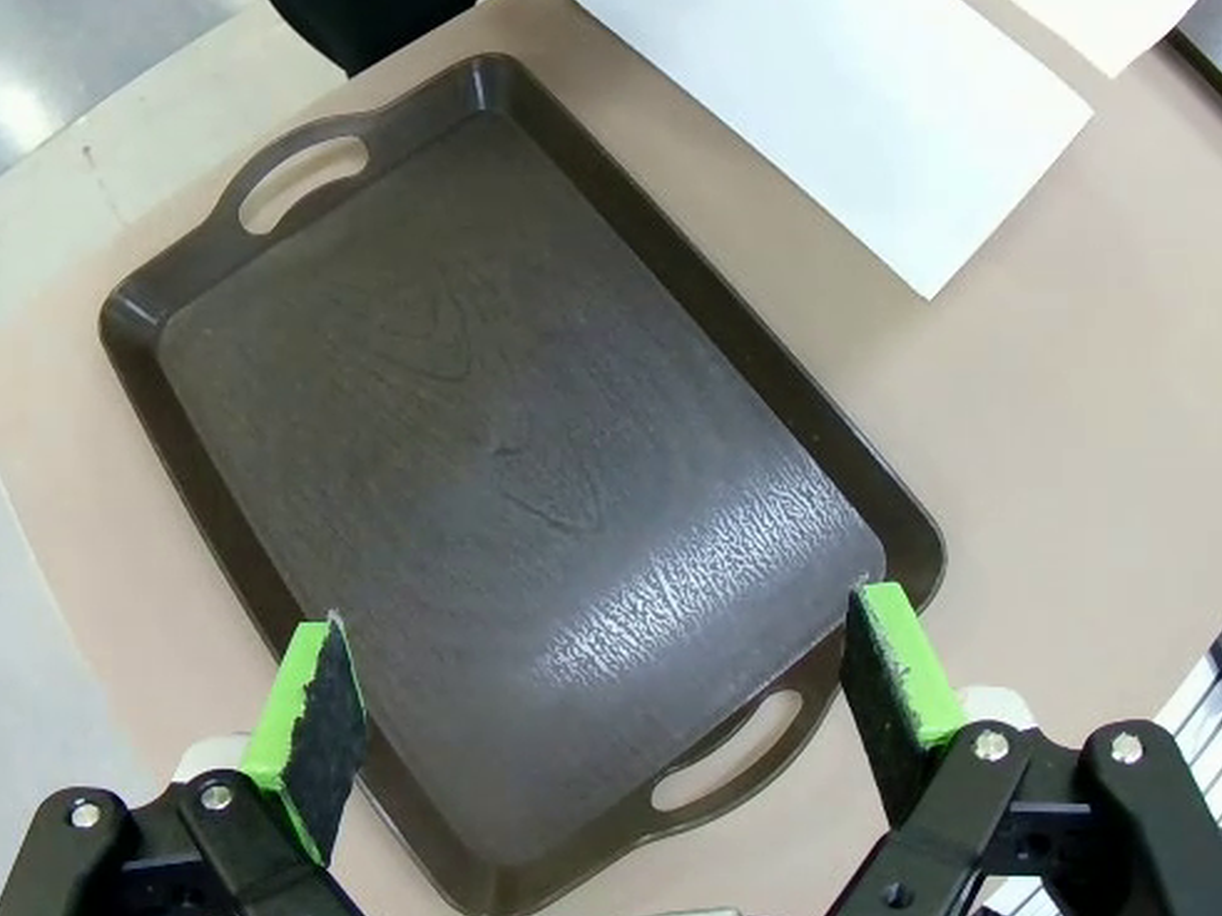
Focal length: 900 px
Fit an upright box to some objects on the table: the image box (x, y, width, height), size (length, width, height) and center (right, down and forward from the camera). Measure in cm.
1. dark brown tray: [102, 57, 841, 859]; [41.7, 29.3, 2.2]; [-6.2, -0.9, 44.9] cm

